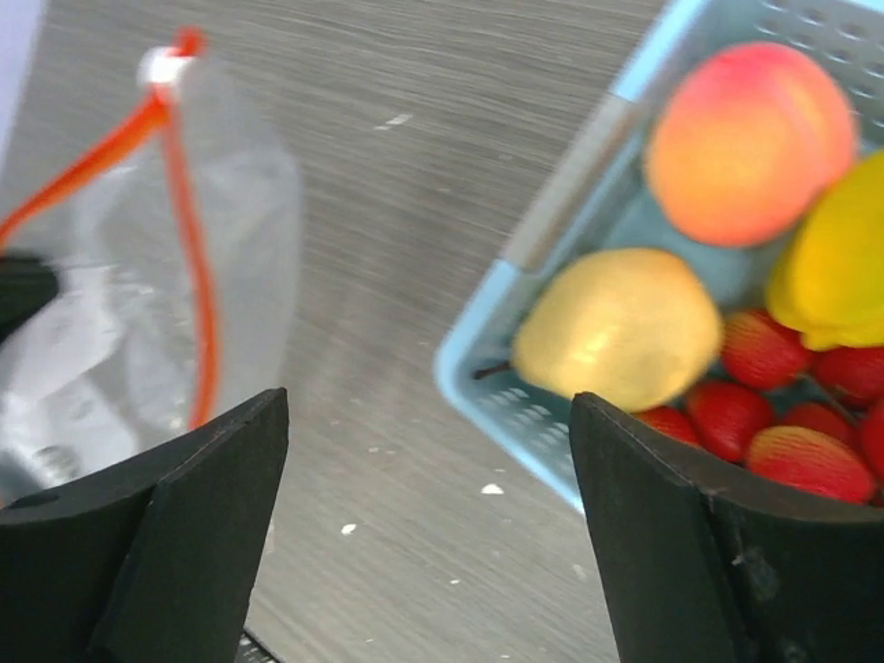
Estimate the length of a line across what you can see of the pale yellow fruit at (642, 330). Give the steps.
Actual span: about 7.9 cm
Edge pixels: (535, 306), (718, 347)
Apparent span = sqrt((718 - 535)^2 + (347 - 306)^2) = 188 px
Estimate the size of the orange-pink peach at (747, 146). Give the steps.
Actual span: about 7.1 cm
Edge pixels: (682, 81), (807, 206)
Apparent span = sqrt((807 - 682)^2 + (206 - 81)^2) = 177 px
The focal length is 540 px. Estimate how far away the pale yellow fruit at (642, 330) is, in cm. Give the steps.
Depth = focal length * actual span / apparent span = 540 * 7.9 / 188 = 22.7 cm
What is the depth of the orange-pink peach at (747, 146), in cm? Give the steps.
Depth = focal length * actual span / apparent span = 540 * 7.1 / 177 = 21.7 cm
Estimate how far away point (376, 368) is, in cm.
35.5
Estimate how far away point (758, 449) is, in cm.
21.4
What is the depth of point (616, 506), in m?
0.113
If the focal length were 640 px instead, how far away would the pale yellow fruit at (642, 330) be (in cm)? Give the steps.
Depth = focal length * actual span / apparent span = 640 * 7.9 / 188 = 26.9 cm
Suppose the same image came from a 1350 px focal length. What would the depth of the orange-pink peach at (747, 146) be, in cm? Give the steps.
Depth = focal length * actual span / apparent span = 1350 * 7.1 / 177 = 54.2 cm
